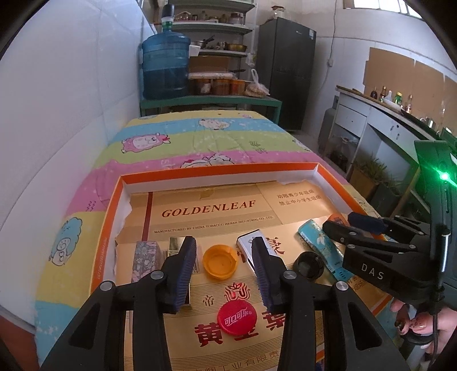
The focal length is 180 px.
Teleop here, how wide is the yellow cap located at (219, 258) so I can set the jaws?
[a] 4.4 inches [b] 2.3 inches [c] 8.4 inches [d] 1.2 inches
d
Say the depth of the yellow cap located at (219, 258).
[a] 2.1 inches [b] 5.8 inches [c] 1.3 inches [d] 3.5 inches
b
